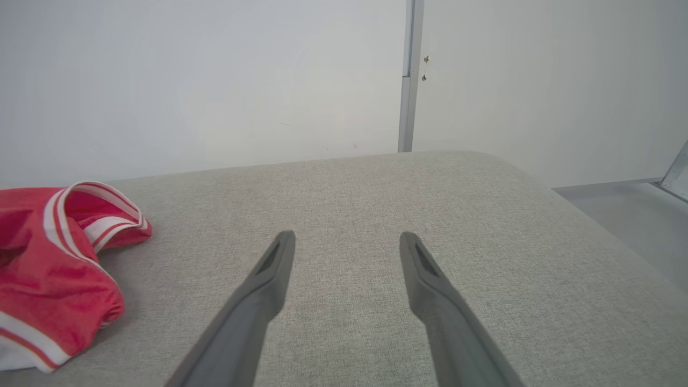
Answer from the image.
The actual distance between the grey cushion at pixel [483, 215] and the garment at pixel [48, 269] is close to 36.4 cm.
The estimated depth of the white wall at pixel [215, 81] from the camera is 50.5 cm.
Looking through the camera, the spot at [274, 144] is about 58.3 cm away.
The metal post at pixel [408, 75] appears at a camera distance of 58.4 cm.
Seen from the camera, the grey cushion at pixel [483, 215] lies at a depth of 28.8 cm.
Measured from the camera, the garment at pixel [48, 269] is 16.3 cm away.
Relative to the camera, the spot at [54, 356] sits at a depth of 16.4 cm.
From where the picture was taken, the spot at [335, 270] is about 22.6 cm away.
